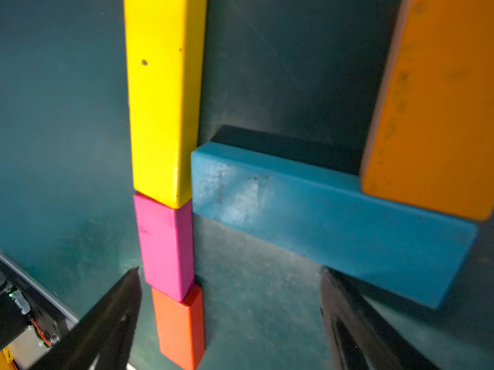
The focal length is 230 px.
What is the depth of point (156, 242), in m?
0.126
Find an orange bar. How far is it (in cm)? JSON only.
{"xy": [463, 92], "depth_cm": 5.3}
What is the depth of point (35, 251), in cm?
27.2
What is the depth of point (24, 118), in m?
0.185
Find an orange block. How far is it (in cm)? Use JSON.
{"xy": [179, 317], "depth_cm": 13.9}
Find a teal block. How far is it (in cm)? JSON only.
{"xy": [300, 205], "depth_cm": 8.0}
